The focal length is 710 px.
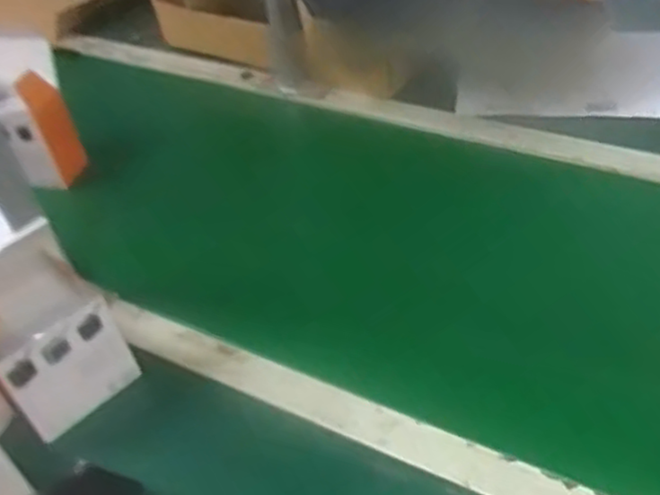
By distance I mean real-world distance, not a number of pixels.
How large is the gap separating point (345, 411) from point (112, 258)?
488mm

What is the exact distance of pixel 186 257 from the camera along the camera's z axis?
101.3cm

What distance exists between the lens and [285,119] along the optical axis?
0.973m

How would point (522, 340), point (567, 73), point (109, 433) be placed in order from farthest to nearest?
point (522, 340) > point (567, 73) > point (109, 433)

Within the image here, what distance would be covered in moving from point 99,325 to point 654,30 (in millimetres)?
834

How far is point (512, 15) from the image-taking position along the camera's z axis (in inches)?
35.67

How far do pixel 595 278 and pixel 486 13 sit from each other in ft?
1.206

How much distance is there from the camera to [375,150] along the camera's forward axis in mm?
998

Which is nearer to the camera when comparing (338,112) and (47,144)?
(47,144)

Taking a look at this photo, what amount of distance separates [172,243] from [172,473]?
1.510 ft

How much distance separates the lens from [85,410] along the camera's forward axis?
62.2 cm

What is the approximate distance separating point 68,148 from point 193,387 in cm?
37.5

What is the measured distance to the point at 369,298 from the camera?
41.94 inches

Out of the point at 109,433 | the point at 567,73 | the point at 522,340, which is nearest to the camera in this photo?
the point at 109,433

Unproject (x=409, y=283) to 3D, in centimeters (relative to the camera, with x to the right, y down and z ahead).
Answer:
(12.0, 5.3, 106.4)

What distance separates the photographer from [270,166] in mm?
1006

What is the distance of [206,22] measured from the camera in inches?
40.34

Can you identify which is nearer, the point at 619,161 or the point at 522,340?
the point at 619,161

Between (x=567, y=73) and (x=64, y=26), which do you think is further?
(x=64, y=26)

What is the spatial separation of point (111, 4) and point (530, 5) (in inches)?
25.49

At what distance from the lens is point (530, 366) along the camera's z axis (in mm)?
988

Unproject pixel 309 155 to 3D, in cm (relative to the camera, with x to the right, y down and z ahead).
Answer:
(-2.9, -12.9, 100.6)

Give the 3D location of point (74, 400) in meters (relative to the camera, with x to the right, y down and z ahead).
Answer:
(-0.213, 0.127, 0.611)
